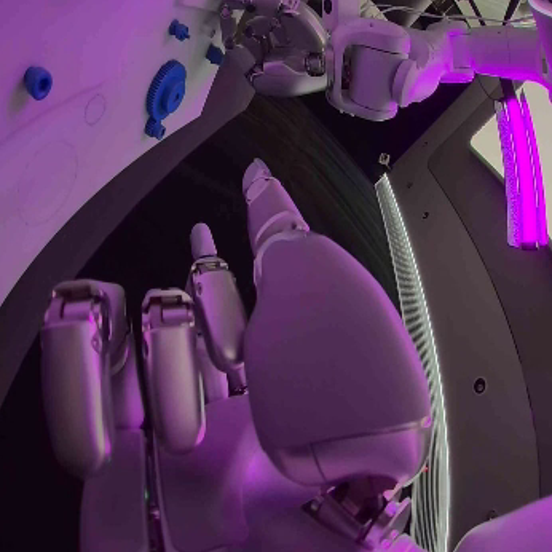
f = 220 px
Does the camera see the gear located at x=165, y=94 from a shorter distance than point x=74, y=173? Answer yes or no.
no

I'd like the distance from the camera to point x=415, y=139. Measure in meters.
around 2.376 meters

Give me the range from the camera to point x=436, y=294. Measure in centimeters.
around 146.3 centimeters

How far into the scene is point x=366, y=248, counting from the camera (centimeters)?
around 167.0 centimeters

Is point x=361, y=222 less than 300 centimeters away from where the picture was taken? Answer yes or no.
yes

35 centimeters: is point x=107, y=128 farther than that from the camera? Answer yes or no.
no

